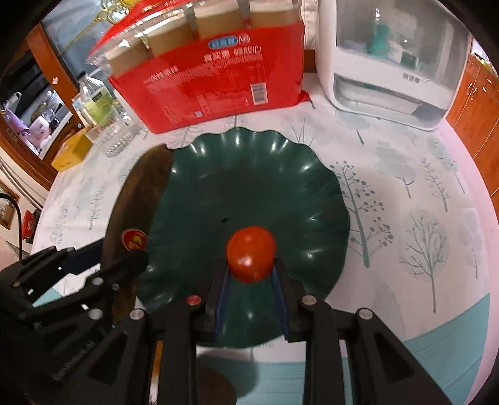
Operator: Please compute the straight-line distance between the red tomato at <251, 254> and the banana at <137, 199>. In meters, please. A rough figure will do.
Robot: 0.09 m
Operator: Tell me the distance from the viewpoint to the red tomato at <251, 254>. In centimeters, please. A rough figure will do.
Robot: 11 cm
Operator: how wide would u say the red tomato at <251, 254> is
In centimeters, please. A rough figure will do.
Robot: 3 cm
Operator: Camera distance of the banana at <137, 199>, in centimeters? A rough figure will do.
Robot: 12 cm
